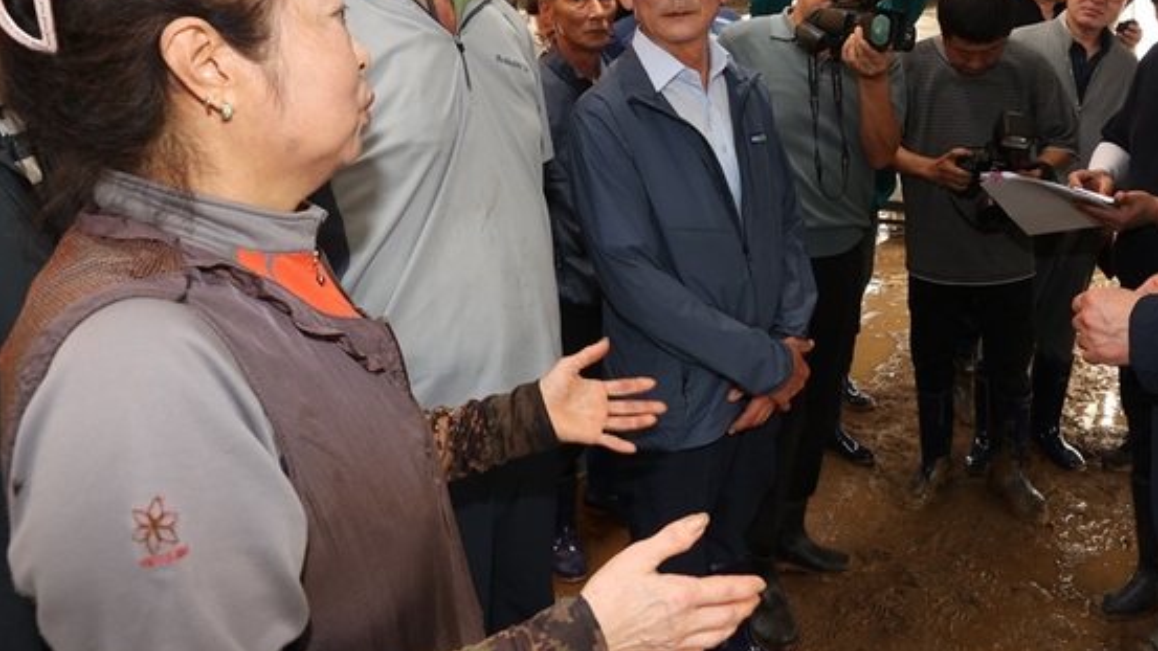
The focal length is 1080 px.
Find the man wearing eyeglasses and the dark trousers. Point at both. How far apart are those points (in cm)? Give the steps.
Man wearing eyeglasses: pixel (1098, 105), depth ≈ 291.1 cm
Dark trousers: pixel (817, 390), depth ≈ 232.0 cm
Gap across the image ≈ 105.1 cm
Depth gap = 291.1 - 232.0 = 59.1 cm
Total distance = sqrt(gap across the image^2 + depth gap^2) = sqrt(105.1^2 + 59.1^2) = 120.6 cm
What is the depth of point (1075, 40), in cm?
299.3
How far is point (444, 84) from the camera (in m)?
1.412
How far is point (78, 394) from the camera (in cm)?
85.3
